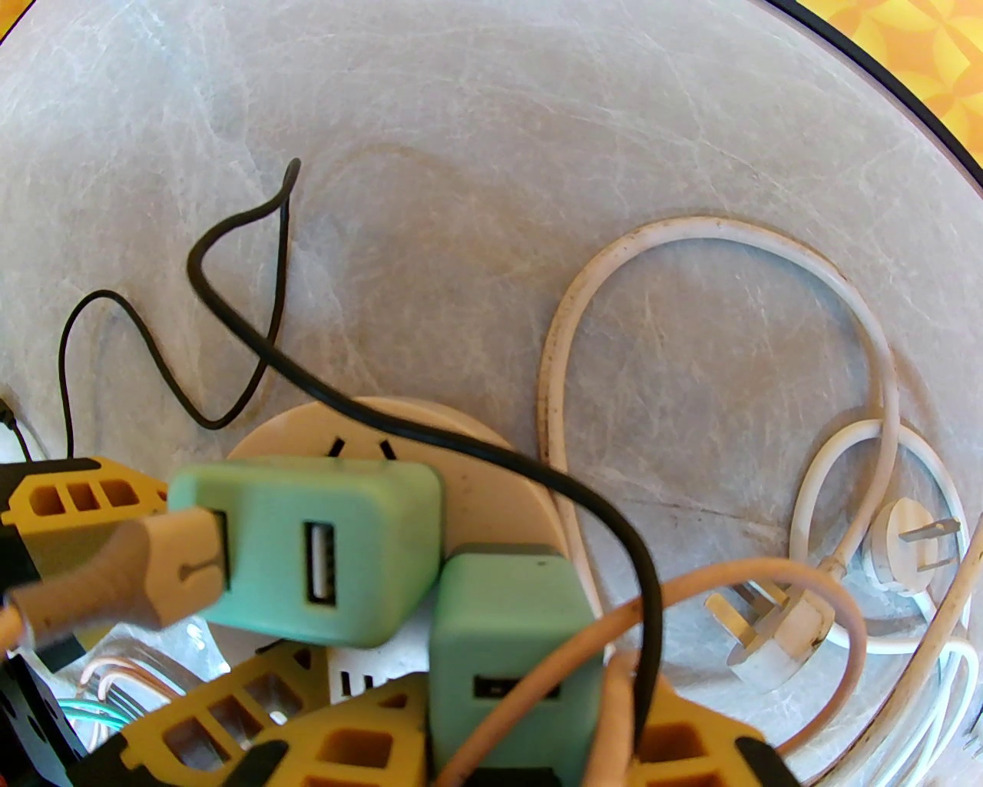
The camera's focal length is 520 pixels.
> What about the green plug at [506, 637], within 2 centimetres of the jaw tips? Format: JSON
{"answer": false}
